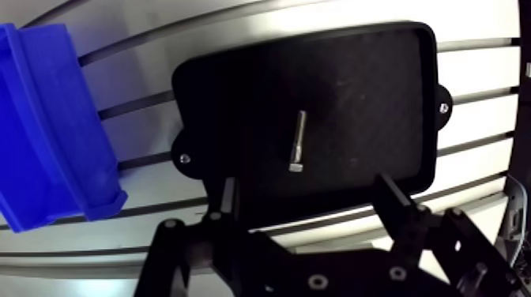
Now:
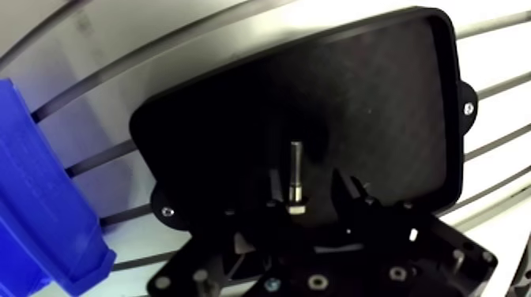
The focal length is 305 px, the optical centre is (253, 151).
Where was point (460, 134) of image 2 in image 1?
[435, 129]
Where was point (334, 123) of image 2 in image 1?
[334, 102]
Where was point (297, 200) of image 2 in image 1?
[297, 159]
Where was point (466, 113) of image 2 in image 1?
[441, 111]
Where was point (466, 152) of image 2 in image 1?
[439, 147]
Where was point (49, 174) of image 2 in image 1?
[85, 111]
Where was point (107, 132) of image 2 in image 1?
[147, 82]
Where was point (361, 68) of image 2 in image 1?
[360, 62]
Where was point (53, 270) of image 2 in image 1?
[78, 193]
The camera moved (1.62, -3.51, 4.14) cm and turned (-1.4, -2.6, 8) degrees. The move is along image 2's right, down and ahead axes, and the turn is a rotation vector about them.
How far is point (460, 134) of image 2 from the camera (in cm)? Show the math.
Same point in image 1: (435, 129)
Lens distortion: too large to triangulate
Depth ~ 17.2 cm
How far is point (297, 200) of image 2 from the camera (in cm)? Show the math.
Same point in image 1: (297, 159)
Lens distortion: small
With the camera's turn undone = (297, 159) rotated by (1.4, 2.6, -8) degrees = (311, 144)
Disparity in y = 144 - 200 = -56 px
Pixels from centre = 144 - 151 = -7 px
Depth = (focal length * move down - pixels from centre * move ahead) / disparity = (305 * (-3.51) - (-7) * 4.14) / (-56) = (-1070.55 - (-28.98)) / (-56) = -1041.57 / (-56) = 18.6 cm
